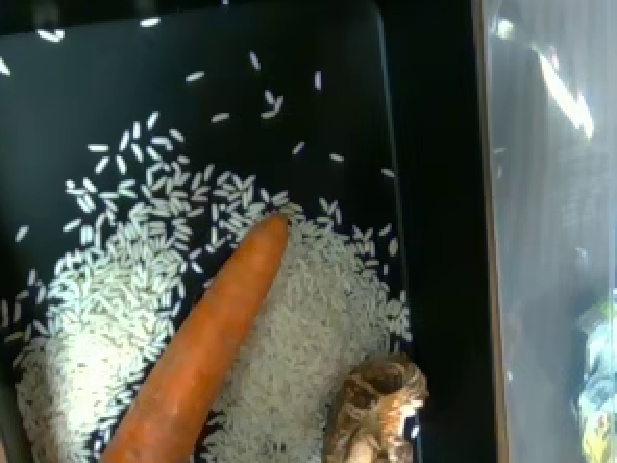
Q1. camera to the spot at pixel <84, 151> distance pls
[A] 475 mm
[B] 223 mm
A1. [B]

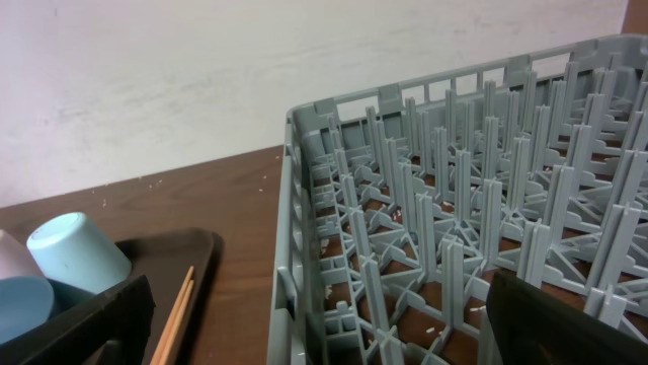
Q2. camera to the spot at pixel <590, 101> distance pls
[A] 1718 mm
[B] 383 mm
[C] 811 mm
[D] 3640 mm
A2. [B]

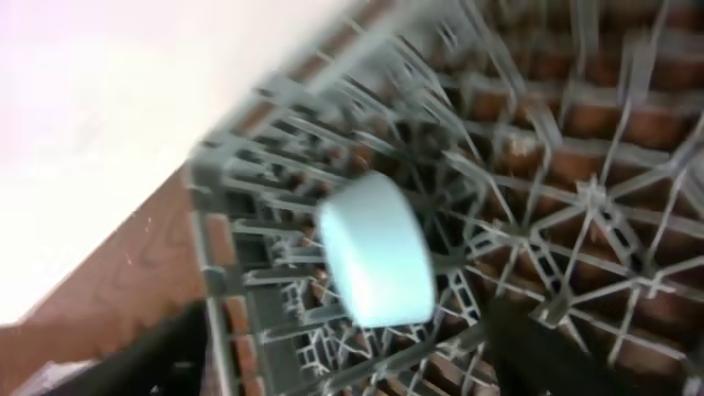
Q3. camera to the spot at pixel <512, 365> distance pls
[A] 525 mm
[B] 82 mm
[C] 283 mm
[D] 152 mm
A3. [B]

